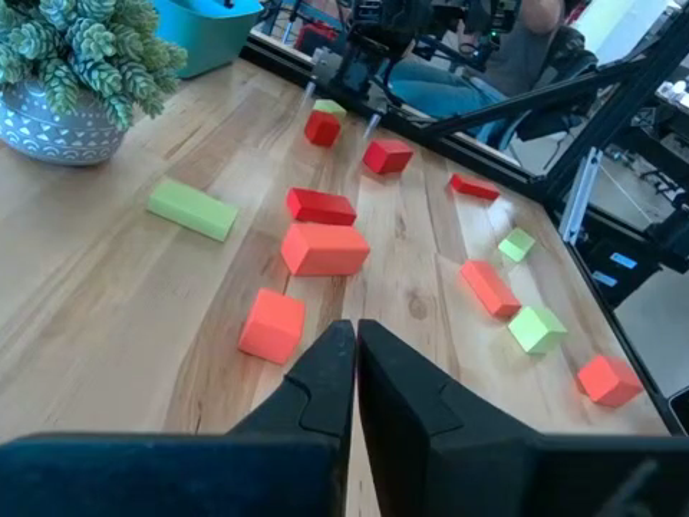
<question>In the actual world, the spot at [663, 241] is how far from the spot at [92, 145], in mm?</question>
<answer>The distance separating the spot at [663, 241] and the spot at [92, 145] is roughly 885 millimetres.</answer>
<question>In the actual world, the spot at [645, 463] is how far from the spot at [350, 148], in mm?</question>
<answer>The distance separating the spot at [645, 463] and the spot at [350, 148] is roughly 587 millimetres.</answer>
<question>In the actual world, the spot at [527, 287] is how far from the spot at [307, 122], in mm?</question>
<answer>The distance separating the spot at [527, 287] and the spot at [307, 122] is roughly 317 millimetres.</answer>
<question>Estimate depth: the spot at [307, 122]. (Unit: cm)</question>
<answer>Seen from the camera, the spot at [307, 122] lies at a depth of 56.5 centimetres.</answer>
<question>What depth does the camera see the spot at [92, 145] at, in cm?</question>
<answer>Seen from the camera, the spot at [92, 145] lies at a depth of 31.3 centimetres.</answer>
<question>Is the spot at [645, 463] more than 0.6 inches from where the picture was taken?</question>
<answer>Yes.</answer>
